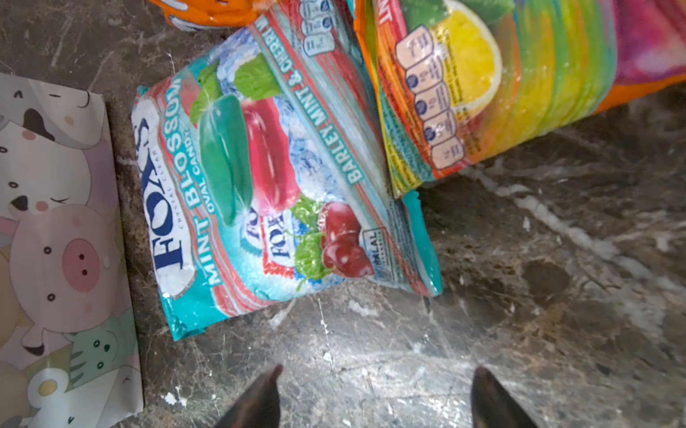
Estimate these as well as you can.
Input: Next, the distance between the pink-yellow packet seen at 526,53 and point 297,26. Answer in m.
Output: Roughly 0.08 metres
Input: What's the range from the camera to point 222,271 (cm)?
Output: Roughly 14 centimetres
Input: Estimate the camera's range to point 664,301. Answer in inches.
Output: Roughly 4 inches
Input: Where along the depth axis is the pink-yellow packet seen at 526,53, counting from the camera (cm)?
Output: Roughly 7 centimetres
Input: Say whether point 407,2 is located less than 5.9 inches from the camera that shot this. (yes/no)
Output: Yes
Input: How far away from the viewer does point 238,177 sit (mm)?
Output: Roughly 128 millimetres
